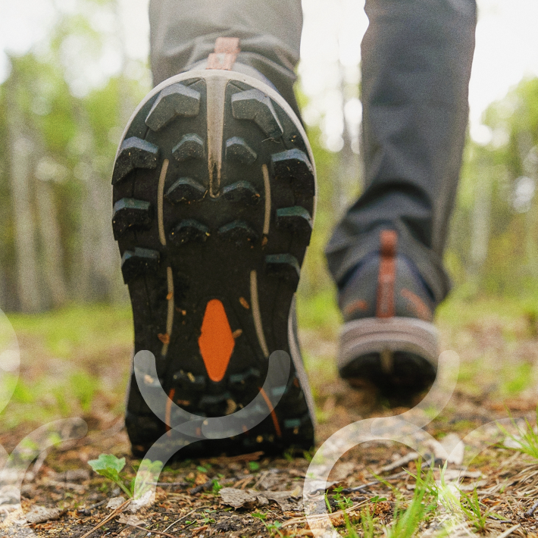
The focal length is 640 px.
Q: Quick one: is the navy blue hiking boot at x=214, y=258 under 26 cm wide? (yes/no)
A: yes
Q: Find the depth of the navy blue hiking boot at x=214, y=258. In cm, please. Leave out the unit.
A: 39.5
